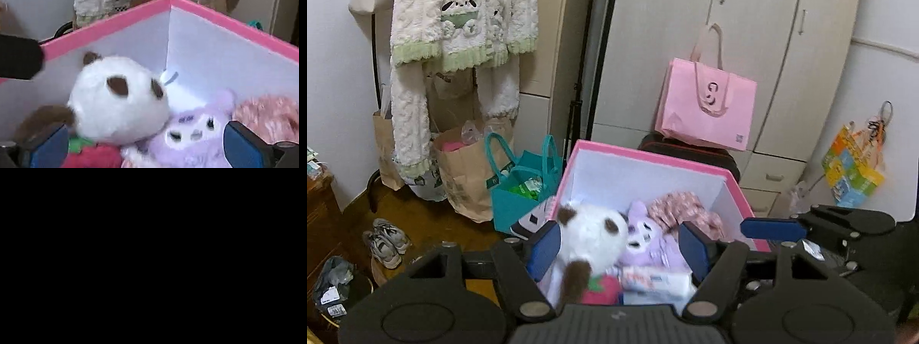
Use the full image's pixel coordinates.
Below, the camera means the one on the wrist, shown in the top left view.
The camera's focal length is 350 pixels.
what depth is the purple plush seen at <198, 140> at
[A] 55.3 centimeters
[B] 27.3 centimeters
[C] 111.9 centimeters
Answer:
B
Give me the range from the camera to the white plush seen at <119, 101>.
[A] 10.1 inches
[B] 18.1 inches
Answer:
A
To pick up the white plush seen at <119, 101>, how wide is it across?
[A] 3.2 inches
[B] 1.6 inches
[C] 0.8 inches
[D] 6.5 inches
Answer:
A
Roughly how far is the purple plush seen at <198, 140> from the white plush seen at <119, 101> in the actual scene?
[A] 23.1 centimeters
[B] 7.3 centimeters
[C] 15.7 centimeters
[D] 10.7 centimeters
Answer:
B
